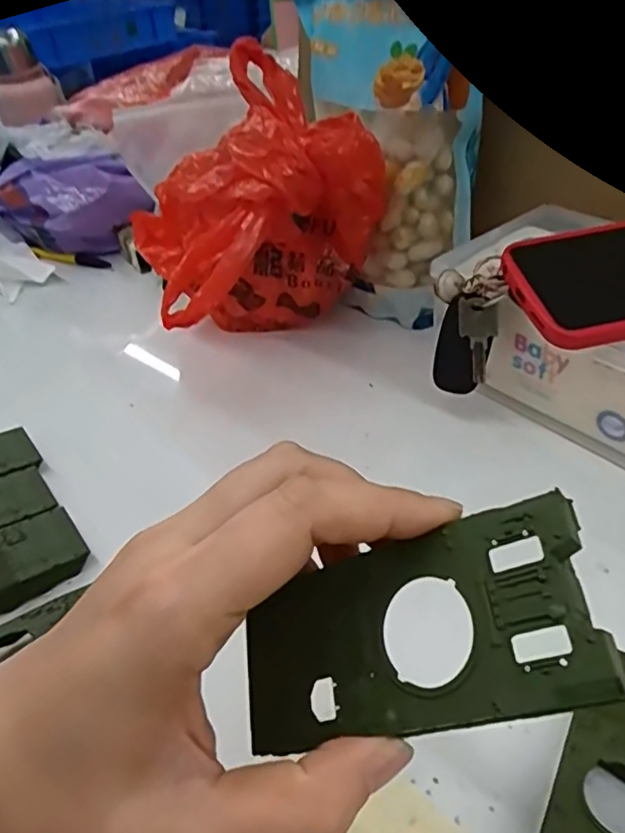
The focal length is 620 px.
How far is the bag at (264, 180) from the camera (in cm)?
44.8
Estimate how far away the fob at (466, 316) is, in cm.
38.8
